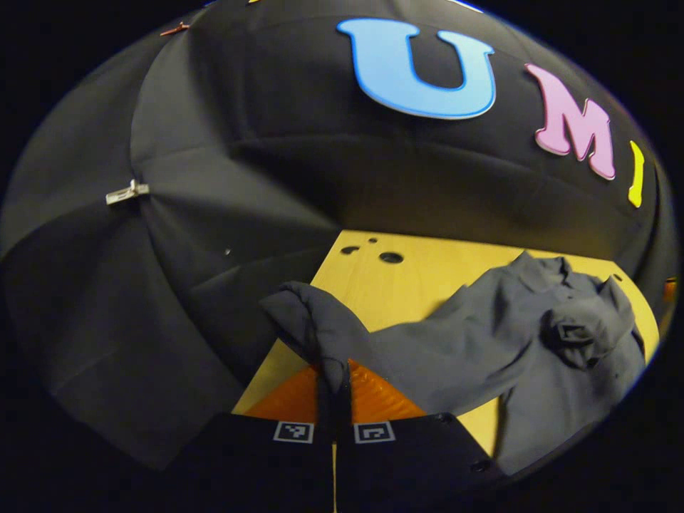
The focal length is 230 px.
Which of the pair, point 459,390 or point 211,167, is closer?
point 459,390

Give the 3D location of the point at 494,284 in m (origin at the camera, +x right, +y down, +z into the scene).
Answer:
(0.287, 0.058, 0.358)

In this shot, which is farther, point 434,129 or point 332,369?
point 434,129

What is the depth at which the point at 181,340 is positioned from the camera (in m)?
0.433

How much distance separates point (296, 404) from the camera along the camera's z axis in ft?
0.268

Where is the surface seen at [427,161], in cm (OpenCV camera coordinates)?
(17.4, -22.1, 40.6)

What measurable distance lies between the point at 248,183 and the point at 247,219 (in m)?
0.099

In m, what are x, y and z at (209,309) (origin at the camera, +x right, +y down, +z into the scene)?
(-0.352, 0.159, 0.517)

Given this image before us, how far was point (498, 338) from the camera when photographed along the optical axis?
0.240 metres

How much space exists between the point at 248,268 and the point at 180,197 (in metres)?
0.266

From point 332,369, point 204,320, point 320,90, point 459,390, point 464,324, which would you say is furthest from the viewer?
point 204,320

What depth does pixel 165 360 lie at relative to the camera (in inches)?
14.41

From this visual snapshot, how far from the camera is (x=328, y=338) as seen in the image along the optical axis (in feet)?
0.453

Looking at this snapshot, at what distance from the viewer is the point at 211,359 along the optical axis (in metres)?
0.512

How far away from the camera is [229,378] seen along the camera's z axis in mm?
558

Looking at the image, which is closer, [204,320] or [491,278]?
[491,278]

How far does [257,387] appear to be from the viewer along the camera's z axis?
0.208m

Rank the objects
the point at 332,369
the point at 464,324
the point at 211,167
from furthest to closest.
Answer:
the point at 211,167 → the point at 464,324 → the point at 332,369

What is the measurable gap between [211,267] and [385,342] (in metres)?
0.455

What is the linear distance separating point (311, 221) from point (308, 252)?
99mm

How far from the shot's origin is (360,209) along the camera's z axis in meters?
0.548

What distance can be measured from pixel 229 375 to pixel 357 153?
0.778 m

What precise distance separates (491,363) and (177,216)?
636 mm
